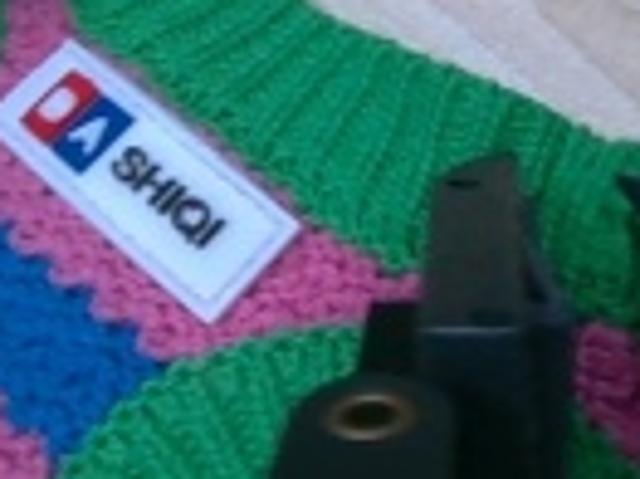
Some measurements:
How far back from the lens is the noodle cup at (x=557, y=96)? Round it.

Noodle cup not visible

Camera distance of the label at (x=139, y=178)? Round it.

4 in

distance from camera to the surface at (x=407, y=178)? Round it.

4 in

